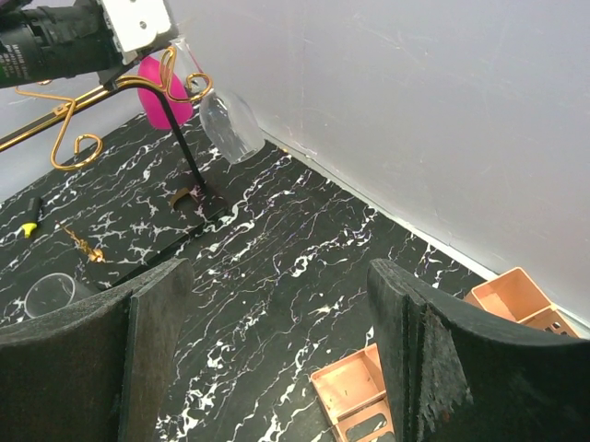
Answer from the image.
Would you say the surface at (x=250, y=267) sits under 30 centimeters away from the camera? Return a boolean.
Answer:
False
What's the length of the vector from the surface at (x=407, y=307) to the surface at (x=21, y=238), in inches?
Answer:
Approximately 31.8 inches.
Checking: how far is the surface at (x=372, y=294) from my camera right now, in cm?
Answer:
The surface at (x=372, y=294) sits about 14.5 centimeters away.
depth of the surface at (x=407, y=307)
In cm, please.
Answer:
Approximately 10.3 centimeters.
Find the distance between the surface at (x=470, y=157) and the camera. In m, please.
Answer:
I'd estimate 0.506 meters.
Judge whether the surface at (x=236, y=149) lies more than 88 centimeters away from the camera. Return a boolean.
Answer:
False
